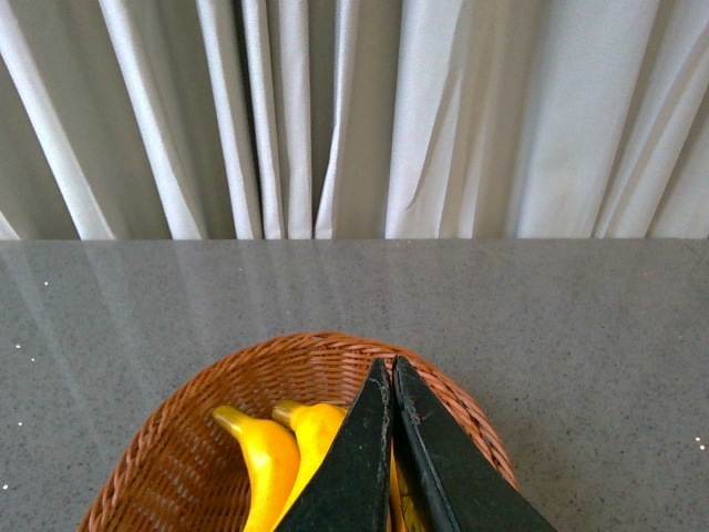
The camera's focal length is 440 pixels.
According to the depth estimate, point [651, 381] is 38.7 cm from the camera.
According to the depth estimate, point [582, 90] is 47.7 cm from the camera.
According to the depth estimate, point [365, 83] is 49.5 cm from the camera.
